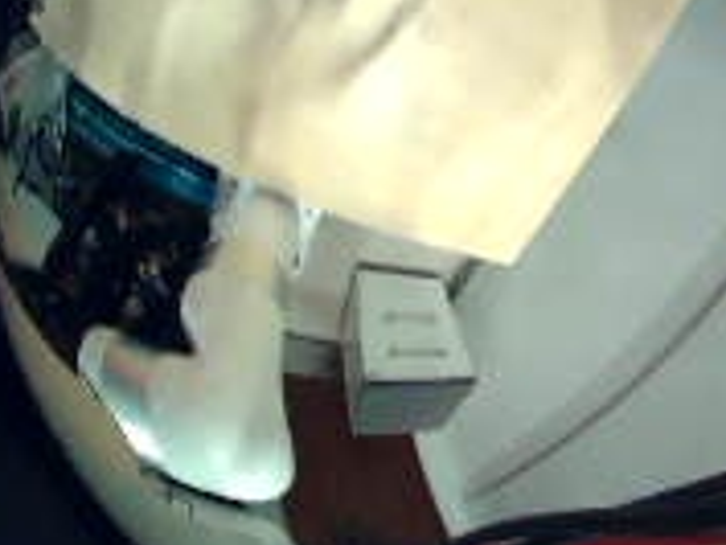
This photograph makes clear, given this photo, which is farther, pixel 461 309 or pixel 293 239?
pixel 461 309

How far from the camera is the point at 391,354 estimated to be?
113.5cm

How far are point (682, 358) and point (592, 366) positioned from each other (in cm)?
26.5

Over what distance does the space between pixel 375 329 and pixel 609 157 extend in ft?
3.238

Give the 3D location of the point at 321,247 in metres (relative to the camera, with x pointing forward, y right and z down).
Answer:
(1.377, -0.167, -0.094)

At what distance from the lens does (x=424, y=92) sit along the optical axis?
0.275m

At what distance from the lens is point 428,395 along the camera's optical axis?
112.9 cm

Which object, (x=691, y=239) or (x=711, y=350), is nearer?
(x=711, y=350)

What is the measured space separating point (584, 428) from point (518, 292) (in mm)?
488

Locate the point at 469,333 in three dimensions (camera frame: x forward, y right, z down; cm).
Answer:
(126.6, 40.4, 26.4)

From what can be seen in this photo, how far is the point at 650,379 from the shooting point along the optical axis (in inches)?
21.17

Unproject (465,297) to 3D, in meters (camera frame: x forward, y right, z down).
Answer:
(1.312, 0.414, 0.116)

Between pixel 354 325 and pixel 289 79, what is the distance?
108.5 cm

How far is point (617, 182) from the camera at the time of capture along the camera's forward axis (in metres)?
0.623

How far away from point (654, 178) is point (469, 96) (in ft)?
2.149

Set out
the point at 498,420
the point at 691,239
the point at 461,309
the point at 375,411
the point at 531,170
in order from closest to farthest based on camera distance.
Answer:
the point at 531,170 → the point at 691,239 → the point at 498,420 → the point at 375,411 → the point at 461,309

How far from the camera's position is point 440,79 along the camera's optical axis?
264mm

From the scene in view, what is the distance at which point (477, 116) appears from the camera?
28.8 centimetres

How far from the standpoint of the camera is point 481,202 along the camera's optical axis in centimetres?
36.7

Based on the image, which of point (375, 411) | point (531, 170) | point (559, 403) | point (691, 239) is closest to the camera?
point (531, 170)

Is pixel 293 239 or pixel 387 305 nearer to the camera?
pixel 293 239

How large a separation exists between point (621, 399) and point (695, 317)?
0.294m

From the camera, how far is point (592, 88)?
0.799 ft
